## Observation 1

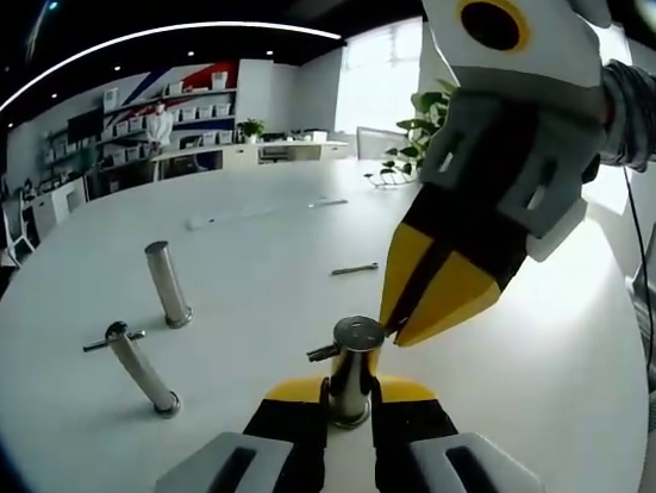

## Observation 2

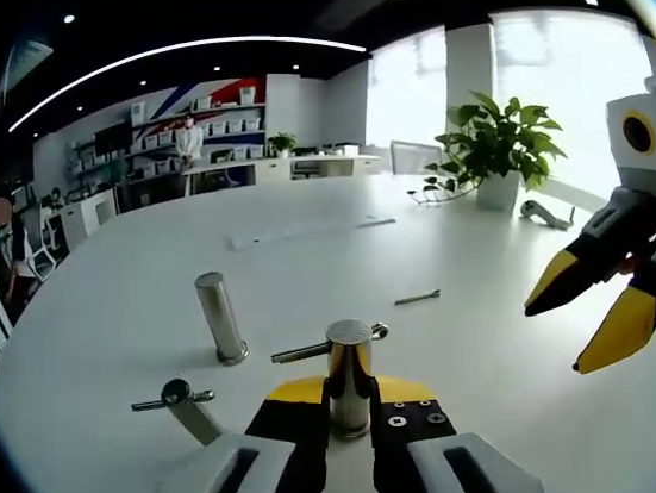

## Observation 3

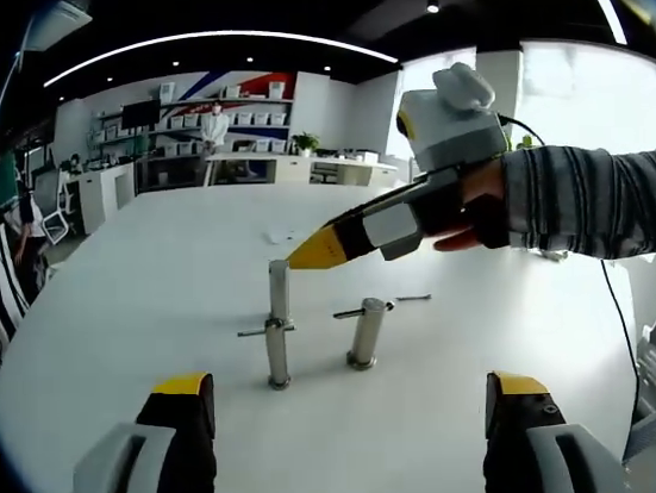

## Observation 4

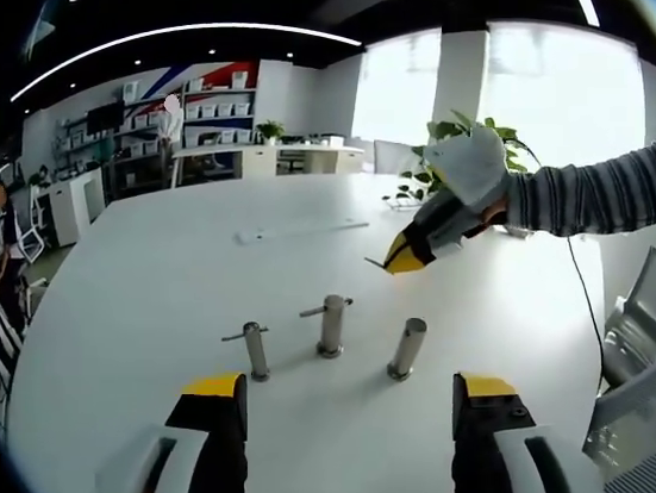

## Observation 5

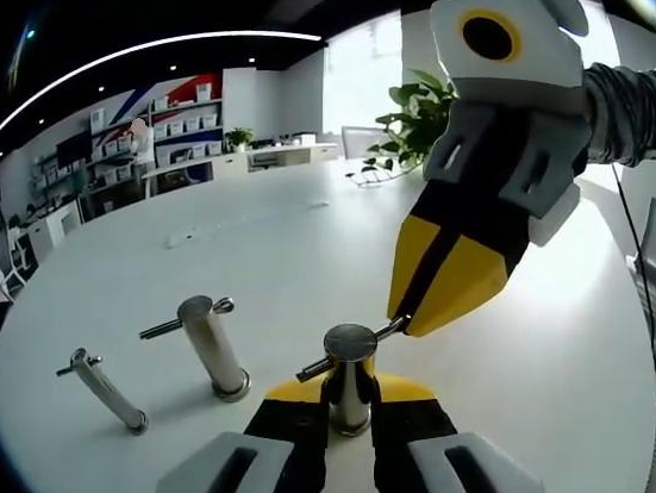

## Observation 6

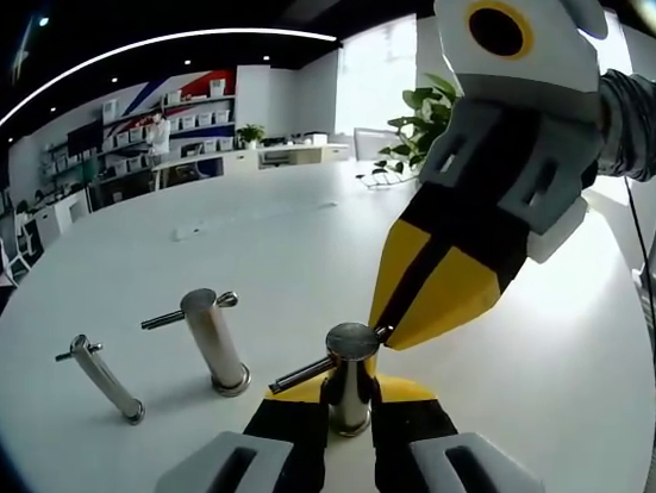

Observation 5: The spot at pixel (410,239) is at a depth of 10.7 centimeters.
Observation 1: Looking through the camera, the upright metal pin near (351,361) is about 8.8 centimeters away.
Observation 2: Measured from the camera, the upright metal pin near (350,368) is 9.8 centimeters away.
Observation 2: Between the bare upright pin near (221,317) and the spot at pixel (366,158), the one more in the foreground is the bare upright pin near (221,317).
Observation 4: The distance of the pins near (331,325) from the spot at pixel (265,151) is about 289.4 centimeters.
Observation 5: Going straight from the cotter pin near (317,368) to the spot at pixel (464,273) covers 6.5 centimeters.
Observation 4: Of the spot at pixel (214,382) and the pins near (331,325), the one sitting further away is the pins near (331,325).
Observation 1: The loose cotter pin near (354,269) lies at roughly 25.4 centimeters from the camera.
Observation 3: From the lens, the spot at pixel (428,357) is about 21.6 centimeters away.
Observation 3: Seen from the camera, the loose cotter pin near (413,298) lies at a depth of 31.4 centimeters.
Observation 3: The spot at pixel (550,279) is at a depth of 43.0 centimeters.
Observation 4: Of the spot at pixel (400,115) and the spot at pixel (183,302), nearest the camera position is the spot at pixel (183,302).
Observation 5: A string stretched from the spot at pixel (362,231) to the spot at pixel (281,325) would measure 20.2 centimeters.
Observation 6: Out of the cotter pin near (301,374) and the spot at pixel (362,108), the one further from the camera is the spot at pixel (362,108).
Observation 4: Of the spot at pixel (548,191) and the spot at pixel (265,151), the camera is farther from the spot at pixel (265,151).
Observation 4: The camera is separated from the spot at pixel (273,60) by 431.1 centimeters.
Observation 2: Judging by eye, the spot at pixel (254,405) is 12.8 centimeters from the camera.
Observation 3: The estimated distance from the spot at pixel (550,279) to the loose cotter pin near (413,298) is 43.9 centimeters.
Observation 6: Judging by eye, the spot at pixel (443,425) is 5.8 centimeters from the camera.
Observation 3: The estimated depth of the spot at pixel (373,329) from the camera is 18.5 centimeters.
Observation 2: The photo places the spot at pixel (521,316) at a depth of 19.1 centimeters.
